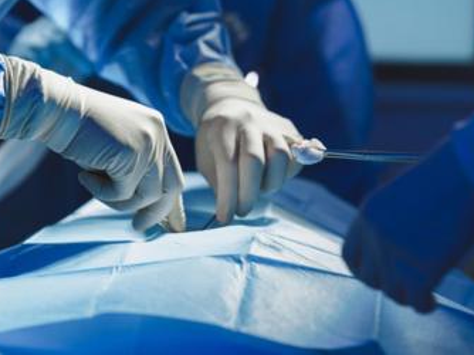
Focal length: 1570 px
The blue latex glove at <416, 229> and the spot at pixel <3, 127> sit about 0.5 m from each other.
For the spot at pixel <196, 95> versus the blue latex glove at <416, 229>, closer to the camera is the blue latex glove at <416, 229>.
In this image, the depth of the white latex glove at <98, 141> is roughly 1.7 m.
Of the spot at pixel <183, 29> and the spot at pixel <403, 223>, the shallower in depth is the spot at pixel <403, 223>.
The spot at pixel <3, 127> sits 1.6 m from the camera.
